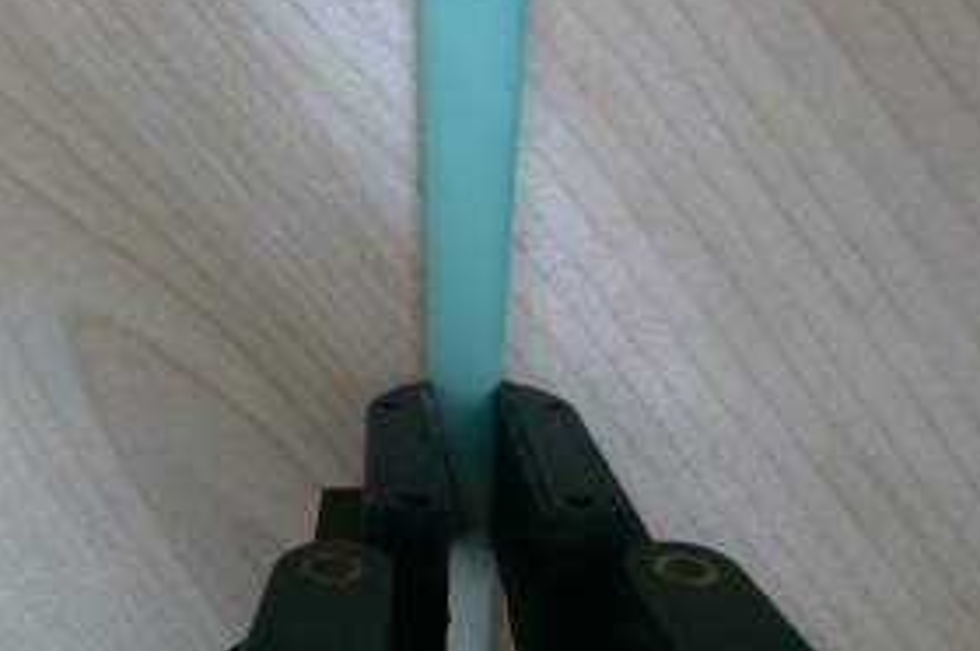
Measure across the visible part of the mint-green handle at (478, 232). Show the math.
Real size ~ 1.0 cm
Opposite edges: (425, 232), (509, 232)
Size in the image = 509 - 425 = 84 px
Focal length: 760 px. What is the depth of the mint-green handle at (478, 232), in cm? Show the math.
Depth = focal length * real size / size in the image = 760 * 1.0 / 84 = 9.0 cm
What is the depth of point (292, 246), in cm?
10.8
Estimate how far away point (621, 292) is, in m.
0.108
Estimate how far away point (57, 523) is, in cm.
11.4
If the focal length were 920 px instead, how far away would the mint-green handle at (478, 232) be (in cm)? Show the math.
Depth = focal length * real size / size in the image = 920 * 1.0 / 84 = 11.0 cm
